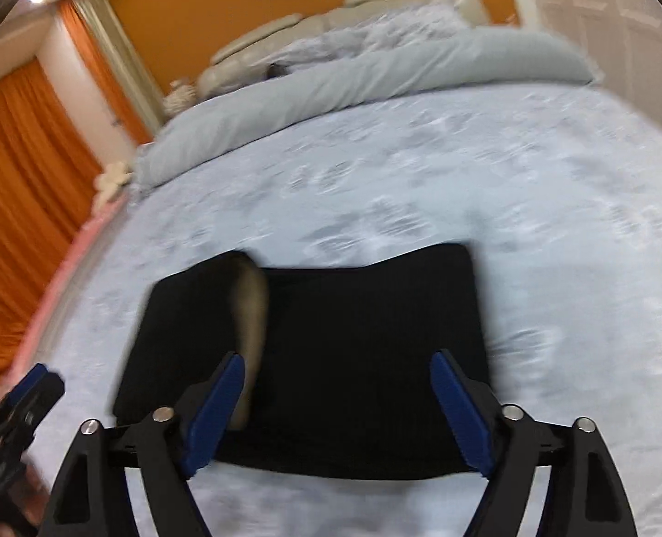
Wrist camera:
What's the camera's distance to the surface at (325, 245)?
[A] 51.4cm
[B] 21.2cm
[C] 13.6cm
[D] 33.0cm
[D] 33.0cm
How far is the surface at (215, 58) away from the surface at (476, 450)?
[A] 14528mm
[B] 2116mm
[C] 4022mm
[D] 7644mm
[B] 2116mm
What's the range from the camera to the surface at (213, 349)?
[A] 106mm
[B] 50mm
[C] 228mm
[C] 228mm
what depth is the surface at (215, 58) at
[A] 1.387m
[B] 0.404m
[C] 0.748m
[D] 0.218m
[A] 1.387m
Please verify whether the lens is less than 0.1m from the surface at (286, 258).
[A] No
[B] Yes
[A] No
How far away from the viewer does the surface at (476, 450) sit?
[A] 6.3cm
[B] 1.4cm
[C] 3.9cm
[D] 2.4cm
[A] 6.3cm
